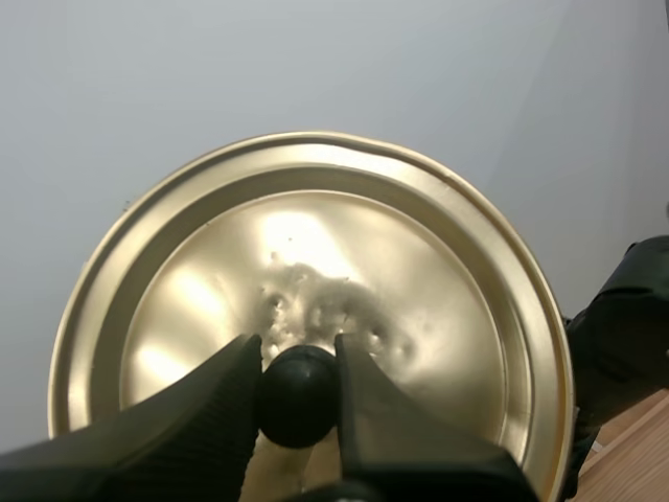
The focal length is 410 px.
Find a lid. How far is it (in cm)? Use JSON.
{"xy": [294, 237], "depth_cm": 14.8}
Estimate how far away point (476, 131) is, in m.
0.520
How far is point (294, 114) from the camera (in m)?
0.444
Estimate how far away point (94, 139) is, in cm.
38.9
